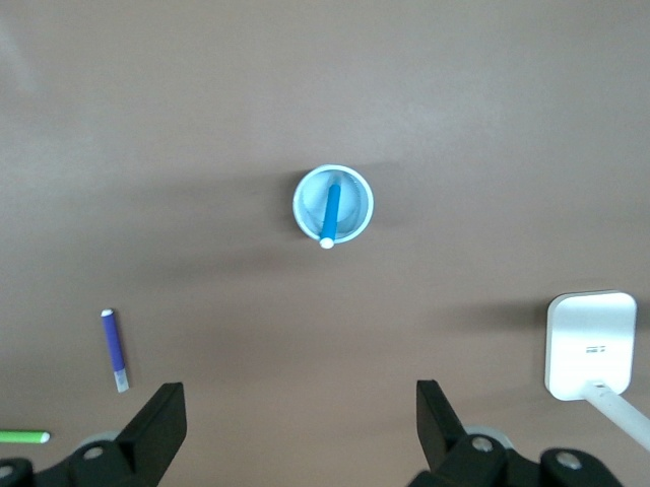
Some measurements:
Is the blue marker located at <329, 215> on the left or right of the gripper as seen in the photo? I'm going with right.
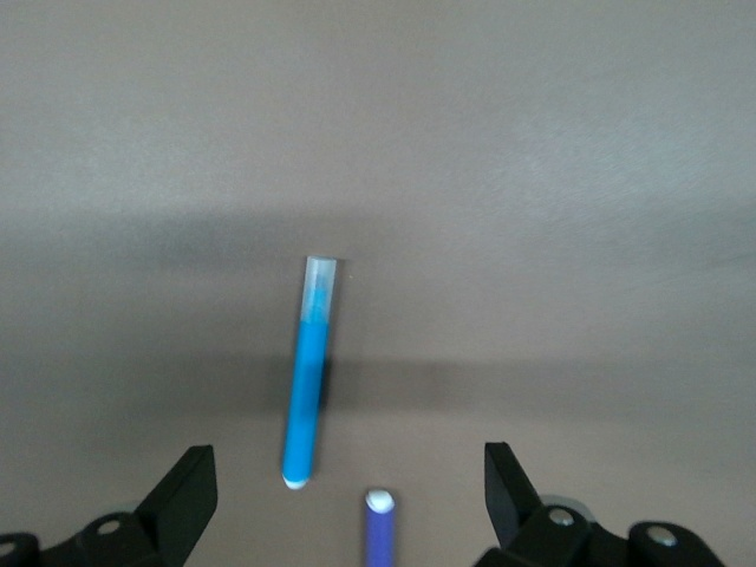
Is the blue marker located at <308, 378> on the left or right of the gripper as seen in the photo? I'm going with left.
